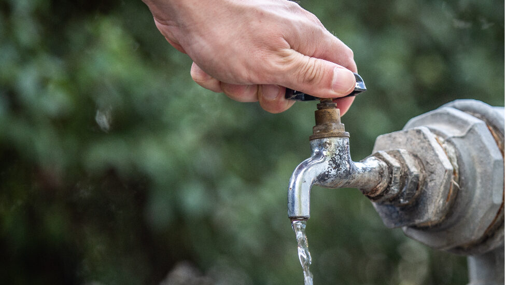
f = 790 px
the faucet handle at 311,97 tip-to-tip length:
0.060 meters
